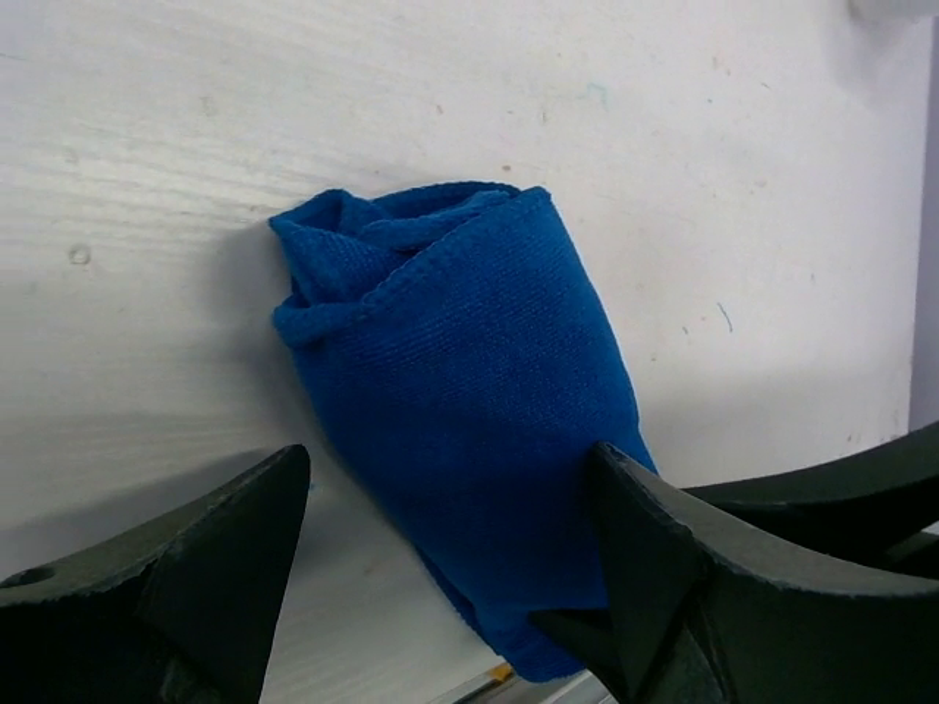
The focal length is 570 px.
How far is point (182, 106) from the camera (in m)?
0.134
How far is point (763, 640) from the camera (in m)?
0.060
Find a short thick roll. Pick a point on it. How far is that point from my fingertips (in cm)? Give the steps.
Where the fingertips would meet: at (447, 451), depth ≈ 14.8 cm
Short thick roll: at (457, 398), depth ≈ 13.3 cm
Ahead = object depth - fingertip depth = 13.3 - 14.8 = -1.5 cm
Right of the fingertips ≈ 0.3 cm
Down from the fingertips ≈ -1.5 cm
Straight-line distance = √(ahead² + right² + down²) = √((-1.5)² + 0.3² + (-1.5)²) = 2.1 cm
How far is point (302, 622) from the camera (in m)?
0.162
